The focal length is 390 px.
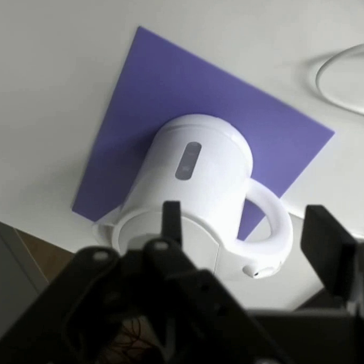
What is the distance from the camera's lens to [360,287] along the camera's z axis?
0.323 ft

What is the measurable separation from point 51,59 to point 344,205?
1.392 feet

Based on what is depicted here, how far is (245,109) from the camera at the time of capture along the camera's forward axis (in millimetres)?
473

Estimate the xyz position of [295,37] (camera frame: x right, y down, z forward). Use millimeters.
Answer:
(119, -153, 414)

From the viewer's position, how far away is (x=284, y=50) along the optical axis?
1.392 ft

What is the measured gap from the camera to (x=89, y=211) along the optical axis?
0.636m

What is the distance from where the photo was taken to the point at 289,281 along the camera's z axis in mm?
621

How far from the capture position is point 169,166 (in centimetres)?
40.0

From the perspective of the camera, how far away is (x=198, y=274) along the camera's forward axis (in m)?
0.101

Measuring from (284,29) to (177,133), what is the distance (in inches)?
6.31

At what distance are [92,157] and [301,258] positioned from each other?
346 mm

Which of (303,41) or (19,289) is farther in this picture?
(19,289)

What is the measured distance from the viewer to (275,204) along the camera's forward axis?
0.446 meters

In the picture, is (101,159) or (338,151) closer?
(338,151)

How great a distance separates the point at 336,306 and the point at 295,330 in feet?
1.927

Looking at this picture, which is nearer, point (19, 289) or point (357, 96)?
point (357, 96)

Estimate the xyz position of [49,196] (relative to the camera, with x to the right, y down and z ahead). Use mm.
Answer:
(-218, 24, 637)
